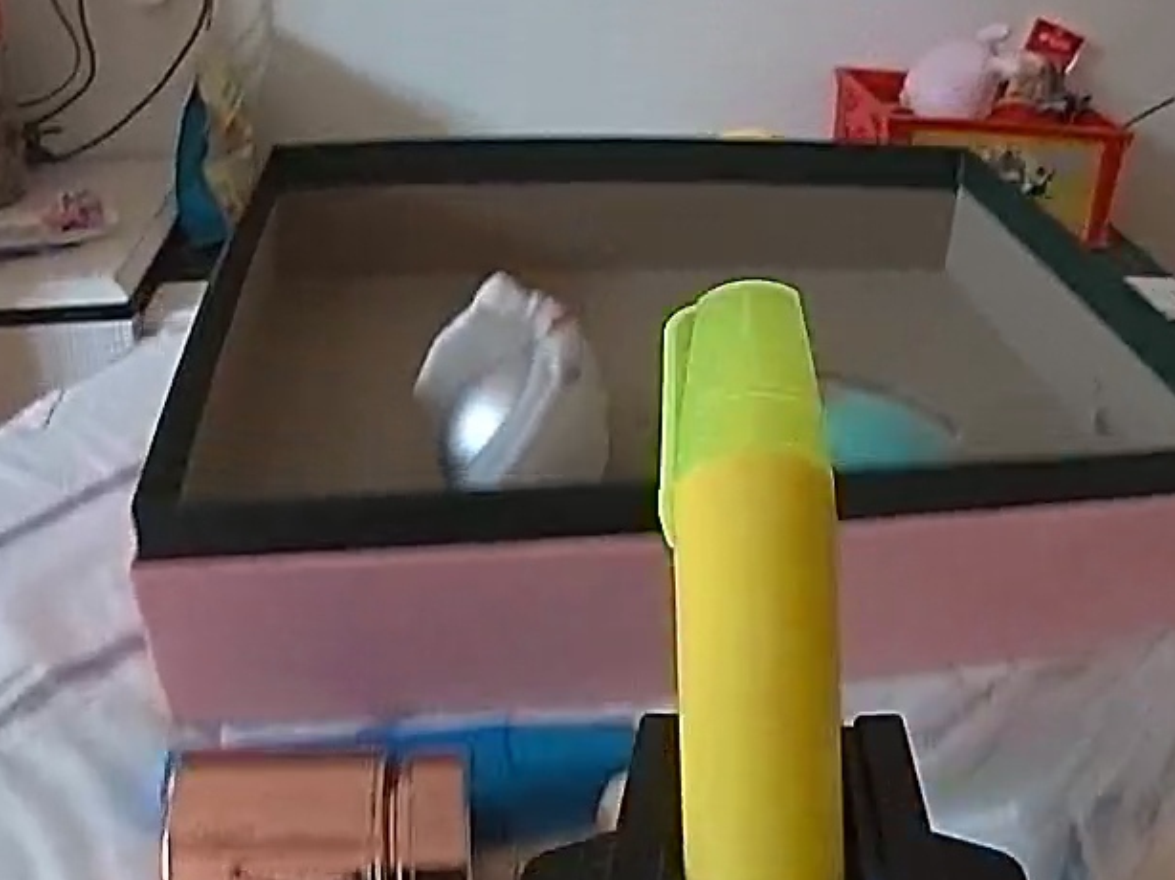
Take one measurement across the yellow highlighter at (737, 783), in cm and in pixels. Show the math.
Physical size ≈ 1.3 cm
Opposite edges: (680, 787), (840, 777)
Size in the image = √((840 − 680)² + (787 − 777)²) = 160 px
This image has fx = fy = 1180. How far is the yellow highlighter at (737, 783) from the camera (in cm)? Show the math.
Distance from the camera = focal length × physical size / size in the image = 1180 × 1.3 / 160 = 9.6 cm
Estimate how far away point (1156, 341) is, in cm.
34.3
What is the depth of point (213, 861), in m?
0.168
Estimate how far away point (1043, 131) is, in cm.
133.7
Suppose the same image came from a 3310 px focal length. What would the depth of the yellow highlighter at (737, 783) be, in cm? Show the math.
Distance from the camera = focal length × physical size / size in the image = 3310 × 1.3 / 160 = 26.9 cm
